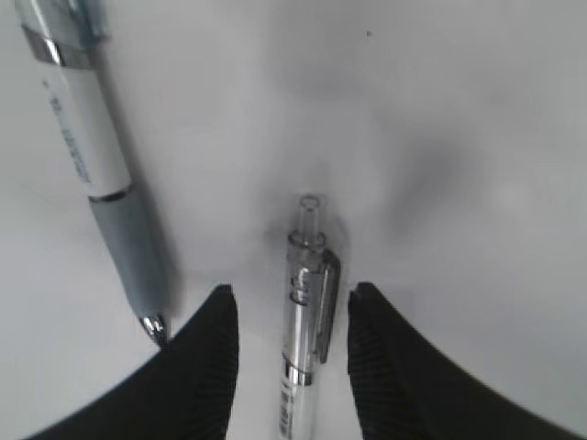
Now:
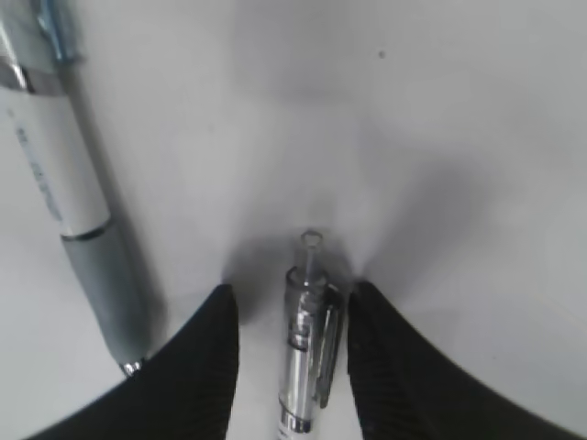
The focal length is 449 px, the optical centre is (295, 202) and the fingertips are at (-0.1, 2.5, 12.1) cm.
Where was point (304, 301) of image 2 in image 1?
[304, 259]
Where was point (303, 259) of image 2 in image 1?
[303, 221]
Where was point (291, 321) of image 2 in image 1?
[293, 278]
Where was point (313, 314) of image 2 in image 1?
[312, 271]
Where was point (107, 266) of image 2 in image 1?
[129, 226]
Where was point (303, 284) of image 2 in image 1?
[303, 243]
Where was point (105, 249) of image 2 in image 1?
[127, 211]
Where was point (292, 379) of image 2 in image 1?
[294, 333]
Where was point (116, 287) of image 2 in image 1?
[137, 246]
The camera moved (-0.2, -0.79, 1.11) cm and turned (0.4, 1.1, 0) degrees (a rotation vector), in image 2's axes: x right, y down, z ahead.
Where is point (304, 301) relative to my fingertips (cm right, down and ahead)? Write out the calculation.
Match in image 1: (304, 259)
Lens distortion: small
Corrected for the turn = (304, 259) rotated by (-0.4, -1.1, 0) degrees = (295, 262)
Disparity in y = 262 - 301 = -39 px
Pixels from centre = 262 - 202 = 60 px
Depth = (focal length * move down - pixels from centre * move ahead) / disparity = (449 * (-0.79) - 60 * 1.11) / (-39) = (-354.71 - 66.6) / (-39) = -421.31 / (-39) = 10.8 cm
Right of the camera = (x - centre x) * depth / focal length = (304 - 295) * 10.8 / 449 = 0.2 cm
Down from the camera = (y - centre y) * depth / focal length = (301 - 202) * 10.8 / 449 = 2.4 cm
Offset = (right, down, depth) - fingertips = (0.2, 2.4, 10.8) - (-0.1, 2.5, 12.1) = (0.3, -0.1, -1.3) cm
Between the fingers? yes
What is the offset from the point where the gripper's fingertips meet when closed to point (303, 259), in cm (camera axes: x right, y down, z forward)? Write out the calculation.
Match in image 1: (303, 221)
Lens distortion: small
Corrected for the turn = (303, 221) rotated by (-0.4, -1.1, 0) degrees = (294, 224)
Disparity in y = 224 - 259 = -35 px
Pixels from centre = 224 - 202 = 22 px
Depth = (focal length * move down - pixels from centre * move ahead) / disparity = (449 * (-0.79) - 22 * 1.11) / (-35) = (-354.71 - 24.42) / (-35) = -379.13 / (-35) = 10.8 cm
Right of the camera = (x - centre x) * depth / focal length = (303 - 295) * 10.8 / 449 = 0.2 cm
Down from the camera = (y - centre y) * depth / focal length = (259 - 202) * 10.8 / 449 = 1.4 cm
Offset = (right, down, depth) - fingertips = (0.2, 1.4, 10.8) - (-0.1, 2.5, 12.1) = (0.3, -1.1, -1.3) cm
Between the fingers? maybe
